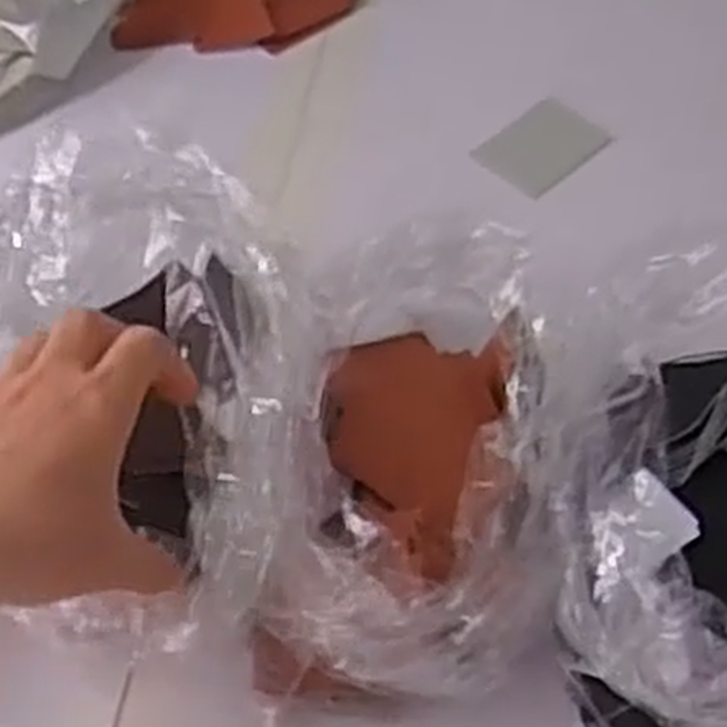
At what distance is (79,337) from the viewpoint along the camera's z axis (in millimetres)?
454

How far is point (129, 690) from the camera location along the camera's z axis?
49.2cm

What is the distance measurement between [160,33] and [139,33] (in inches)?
0.47

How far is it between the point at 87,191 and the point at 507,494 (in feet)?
0.743

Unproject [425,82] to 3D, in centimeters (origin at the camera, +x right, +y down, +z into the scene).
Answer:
(3.7, -16.1, 73.5)

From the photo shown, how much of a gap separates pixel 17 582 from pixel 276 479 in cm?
12.1

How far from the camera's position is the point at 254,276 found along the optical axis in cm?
51.0

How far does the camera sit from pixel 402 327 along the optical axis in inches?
23.49

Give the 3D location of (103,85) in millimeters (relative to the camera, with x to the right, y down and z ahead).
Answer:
(-144, -153, 714)

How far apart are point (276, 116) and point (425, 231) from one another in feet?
0.579

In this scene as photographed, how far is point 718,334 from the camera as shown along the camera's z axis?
514 mm

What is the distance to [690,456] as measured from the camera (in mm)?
462

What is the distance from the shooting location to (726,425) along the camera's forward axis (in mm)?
481

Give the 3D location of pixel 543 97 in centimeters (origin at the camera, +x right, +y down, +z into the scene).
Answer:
(10.6, -15.4, 73.7)

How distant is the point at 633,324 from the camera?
51.6 centimetres

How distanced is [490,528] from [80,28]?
0.410 metres

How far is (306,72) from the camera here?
28.98 inches
